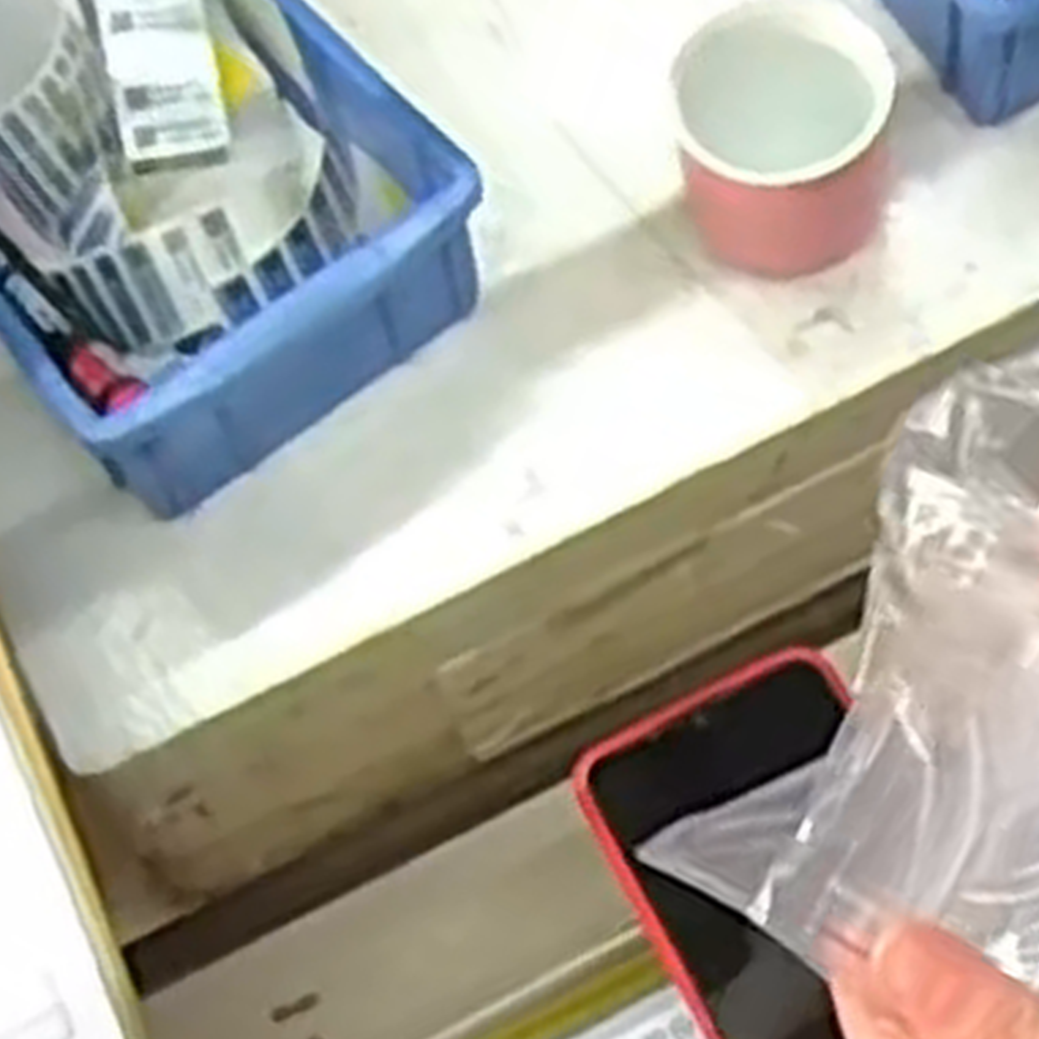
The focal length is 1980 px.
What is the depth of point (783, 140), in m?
0.56
